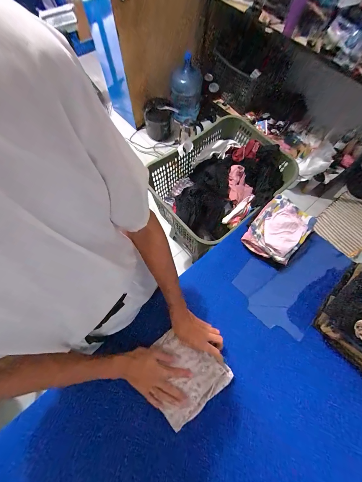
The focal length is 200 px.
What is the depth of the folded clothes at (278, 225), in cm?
61.4
